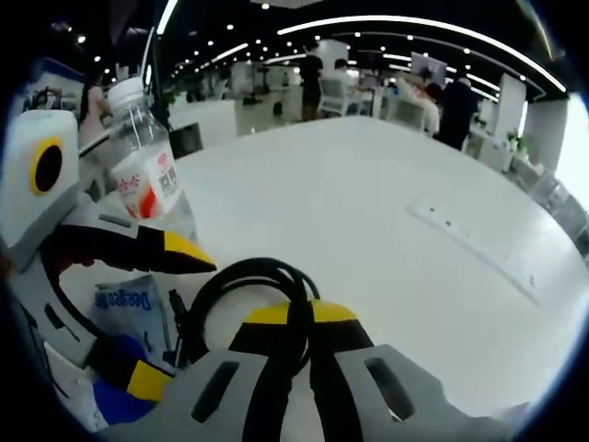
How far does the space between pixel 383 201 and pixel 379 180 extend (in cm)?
6.1

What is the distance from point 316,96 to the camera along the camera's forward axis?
2.737 metres

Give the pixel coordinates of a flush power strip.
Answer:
(479, 244)

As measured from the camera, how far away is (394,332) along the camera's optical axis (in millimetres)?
120

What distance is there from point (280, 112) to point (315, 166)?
4.627 m

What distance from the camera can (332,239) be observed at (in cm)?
20.1

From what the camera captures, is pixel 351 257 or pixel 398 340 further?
pixel 351 257

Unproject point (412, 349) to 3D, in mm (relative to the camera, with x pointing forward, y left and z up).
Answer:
(106, -88, -103)

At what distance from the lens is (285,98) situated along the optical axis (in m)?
4.085

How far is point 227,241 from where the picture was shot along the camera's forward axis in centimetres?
19.8

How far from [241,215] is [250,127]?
3.693m

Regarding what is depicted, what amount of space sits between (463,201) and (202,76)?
5.214 m

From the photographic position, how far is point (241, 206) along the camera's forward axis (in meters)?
0.246

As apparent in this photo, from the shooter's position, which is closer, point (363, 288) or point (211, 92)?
point (363, 288)

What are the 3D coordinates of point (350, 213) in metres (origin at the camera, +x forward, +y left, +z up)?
(0.236, -0.063, 0.005)

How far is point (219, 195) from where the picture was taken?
26.7 cm

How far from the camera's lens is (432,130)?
5.296 ft

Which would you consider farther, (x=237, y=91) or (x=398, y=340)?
(x=237, y=91)
